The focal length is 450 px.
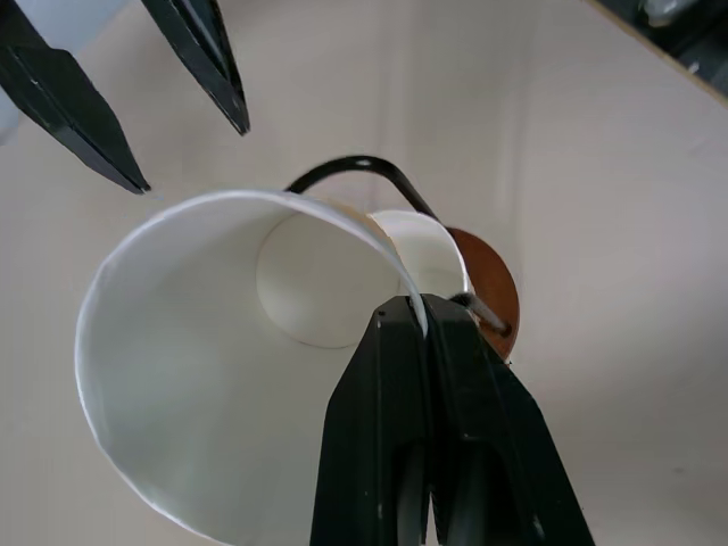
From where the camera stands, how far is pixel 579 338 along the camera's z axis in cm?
23.0

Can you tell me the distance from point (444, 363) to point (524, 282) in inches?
7.55

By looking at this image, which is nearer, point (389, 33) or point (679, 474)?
point (679, 474)

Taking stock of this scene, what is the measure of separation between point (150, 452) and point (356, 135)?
0.252 m

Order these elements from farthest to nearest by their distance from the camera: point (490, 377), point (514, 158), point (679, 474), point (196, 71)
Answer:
point (514, 158) → point (679, 474) → point (196, 71) → point (490, 377)

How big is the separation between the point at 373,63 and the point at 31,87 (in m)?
0.221

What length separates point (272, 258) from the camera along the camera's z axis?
0.484 ft

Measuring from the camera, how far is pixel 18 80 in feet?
0.423

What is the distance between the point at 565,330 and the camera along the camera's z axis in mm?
233

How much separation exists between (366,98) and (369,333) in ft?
0.853

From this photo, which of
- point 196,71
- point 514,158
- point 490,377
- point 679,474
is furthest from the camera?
point 514,158

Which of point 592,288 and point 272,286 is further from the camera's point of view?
point 592,288

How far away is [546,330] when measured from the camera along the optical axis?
0.236 meters

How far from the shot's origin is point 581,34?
255mm

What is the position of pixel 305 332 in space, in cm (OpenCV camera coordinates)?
(-2.0, 2.0, 15.6)

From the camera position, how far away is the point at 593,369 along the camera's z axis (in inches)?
8.90

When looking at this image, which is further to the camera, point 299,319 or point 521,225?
point 521,225

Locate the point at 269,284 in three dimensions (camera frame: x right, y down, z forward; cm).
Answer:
(-3.2, 0.3, 15.1)

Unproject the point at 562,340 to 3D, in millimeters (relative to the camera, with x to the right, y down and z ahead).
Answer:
(104, 34, 233)

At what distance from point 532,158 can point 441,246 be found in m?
0.114

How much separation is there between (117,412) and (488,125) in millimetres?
247

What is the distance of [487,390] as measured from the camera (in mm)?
64

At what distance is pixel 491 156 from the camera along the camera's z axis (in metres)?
0.262
